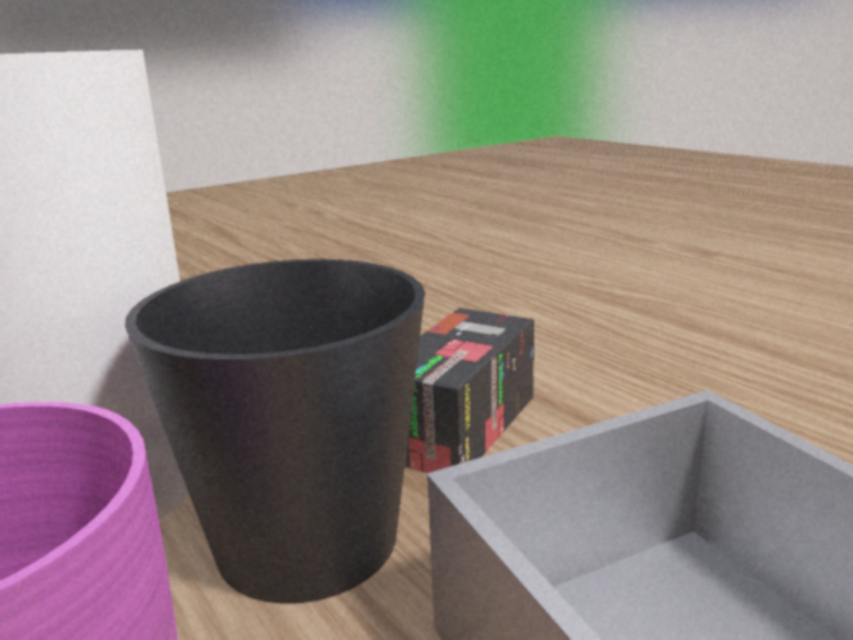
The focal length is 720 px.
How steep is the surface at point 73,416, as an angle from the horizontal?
89°.

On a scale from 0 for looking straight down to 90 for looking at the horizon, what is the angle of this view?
69°.

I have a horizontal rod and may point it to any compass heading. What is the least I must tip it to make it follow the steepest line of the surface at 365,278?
81°.

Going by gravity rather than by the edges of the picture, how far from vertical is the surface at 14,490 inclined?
1°.

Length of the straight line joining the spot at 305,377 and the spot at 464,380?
10 cm.

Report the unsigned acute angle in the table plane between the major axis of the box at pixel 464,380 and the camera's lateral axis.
61°.

